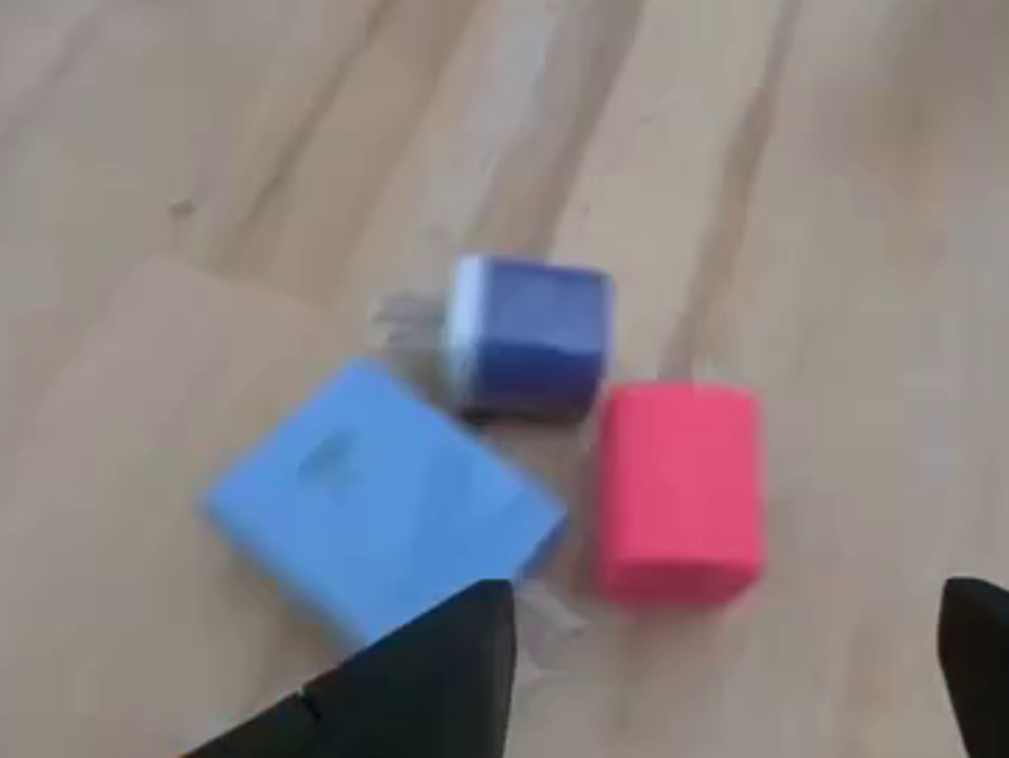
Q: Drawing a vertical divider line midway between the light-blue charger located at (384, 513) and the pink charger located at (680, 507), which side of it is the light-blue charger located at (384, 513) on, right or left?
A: Left
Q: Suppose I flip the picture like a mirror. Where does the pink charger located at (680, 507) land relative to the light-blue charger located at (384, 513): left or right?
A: Left
